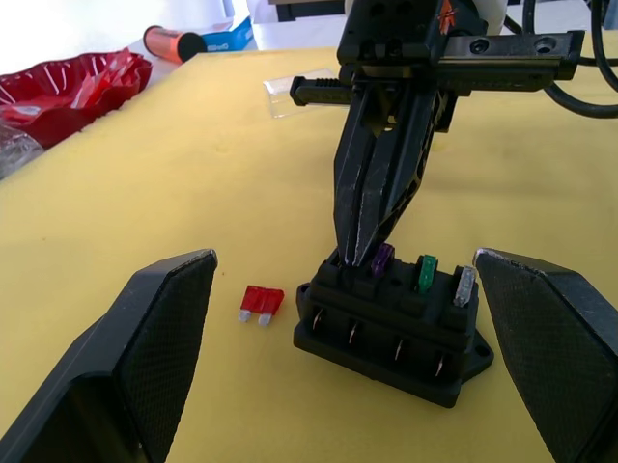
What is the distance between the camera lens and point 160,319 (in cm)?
6.9

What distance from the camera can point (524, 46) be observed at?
0.126 m

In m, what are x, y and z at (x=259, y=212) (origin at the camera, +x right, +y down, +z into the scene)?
(-0.031, -0.011, 0.242)

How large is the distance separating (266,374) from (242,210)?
118 millimetres

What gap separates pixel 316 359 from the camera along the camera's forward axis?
16.0cm

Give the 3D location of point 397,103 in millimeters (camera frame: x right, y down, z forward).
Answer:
(34, -48, 146)

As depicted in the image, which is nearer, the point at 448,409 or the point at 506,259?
the point at 506,259

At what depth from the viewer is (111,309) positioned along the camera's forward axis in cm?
6.9

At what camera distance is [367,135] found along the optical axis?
0.471ft

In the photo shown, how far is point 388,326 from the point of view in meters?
0.142

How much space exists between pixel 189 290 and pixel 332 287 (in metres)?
0.075

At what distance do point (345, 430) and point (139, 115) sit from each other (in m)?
0.395

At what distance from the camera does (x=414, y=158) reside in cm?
13.6

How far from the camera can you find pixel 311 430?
0.136 meters

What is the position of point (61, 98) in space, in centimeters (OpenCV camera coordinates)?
(-33.8, -18.0, 51.9)

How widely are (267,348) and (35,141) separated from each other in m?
0.345

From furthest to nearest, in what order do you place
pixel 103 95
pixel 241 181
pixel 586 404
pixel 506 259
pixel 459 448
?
1. pixel 103 95
2. pixel 241 181
3. pixel 459 448
4. pixel 506 259
5. pixel 586 404

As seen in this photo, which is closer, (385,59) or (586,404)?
(586,404)

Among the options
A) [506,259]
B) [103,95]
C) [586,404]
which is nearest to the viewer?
[586,404]

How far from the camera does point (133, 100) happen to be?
1.490 ft

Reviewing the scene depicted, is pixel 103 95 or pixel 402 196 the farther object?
pixel 103 95

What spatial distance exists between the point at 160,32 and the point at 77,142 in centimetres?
32.0

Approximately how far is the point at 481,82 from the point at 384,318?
0.092 m
